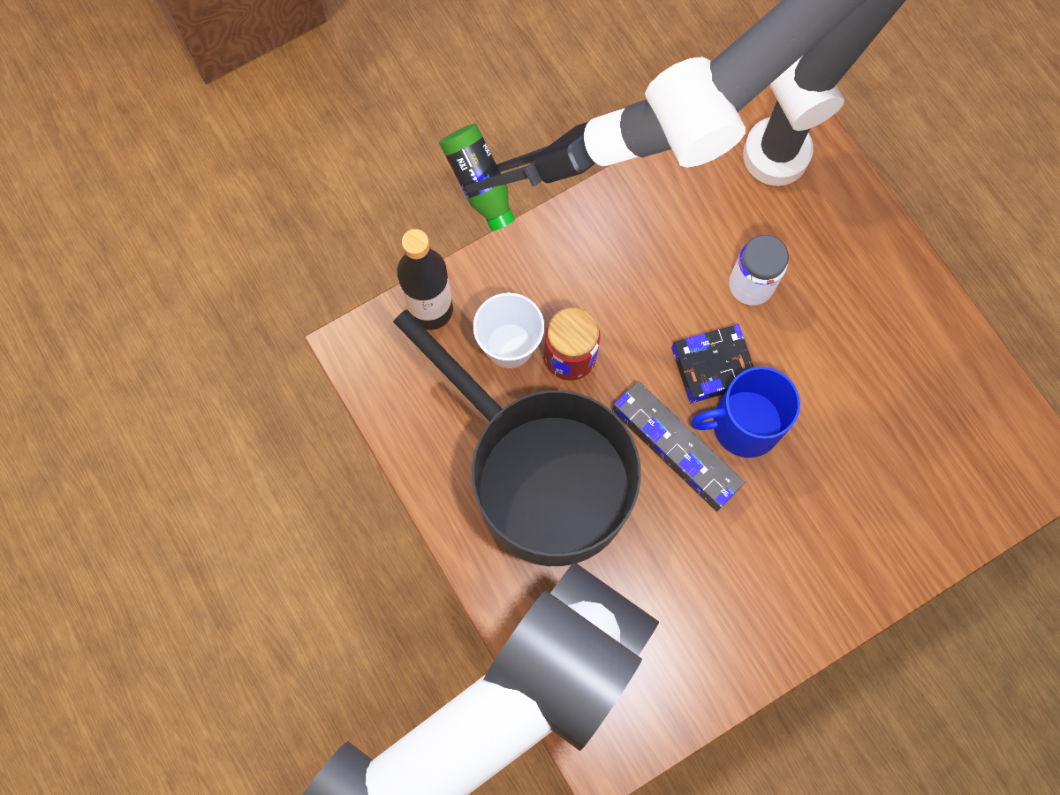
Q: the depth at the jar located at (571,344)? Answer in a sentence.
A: The jar located at (571,344) appears at a camera distance of 1.49 m.
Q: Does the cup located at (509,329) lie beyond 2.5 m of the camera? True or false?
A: False
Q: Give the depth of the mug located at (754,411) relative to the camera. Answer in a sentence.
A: Judging by eye, the mug located at (754,411) is 1.58 m from the camera.
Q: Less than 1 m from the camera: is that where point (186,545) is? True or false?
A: False
